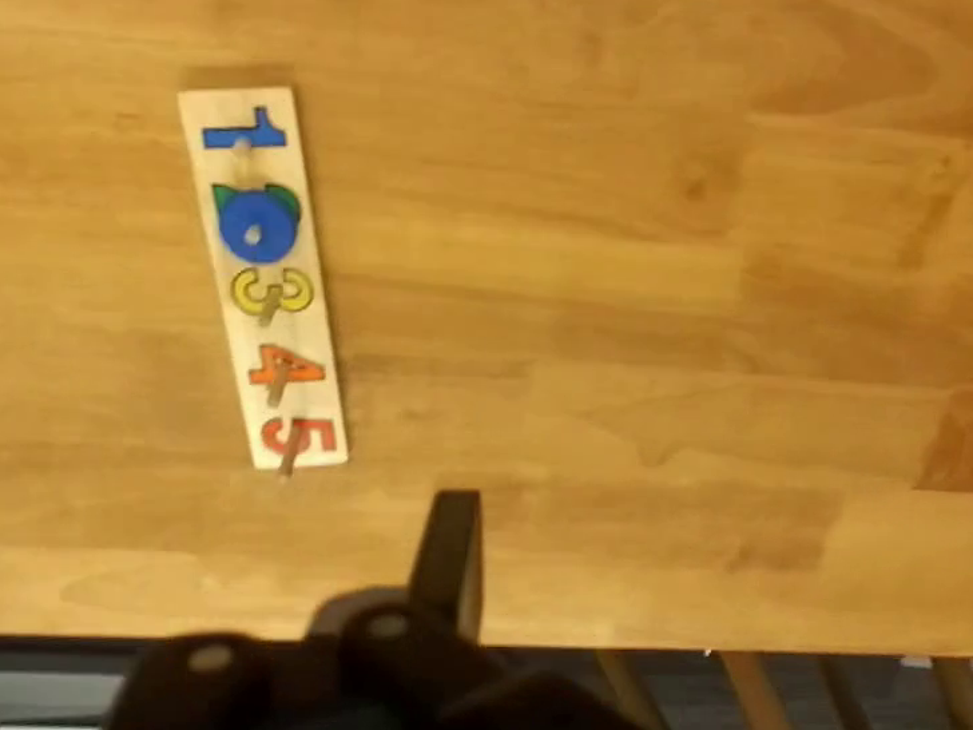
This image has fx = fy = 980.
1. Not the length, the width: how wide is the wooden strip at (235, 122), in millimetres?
56 mm
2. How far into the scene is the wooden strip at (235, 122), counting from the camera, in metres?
0.487 m
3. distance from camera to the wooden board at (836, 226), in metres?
0.553 m
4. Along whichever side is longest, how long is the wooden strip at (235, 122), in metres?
0.217 m
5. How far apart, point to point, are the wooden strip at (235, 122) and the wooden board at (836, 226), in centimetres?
32.5 cm
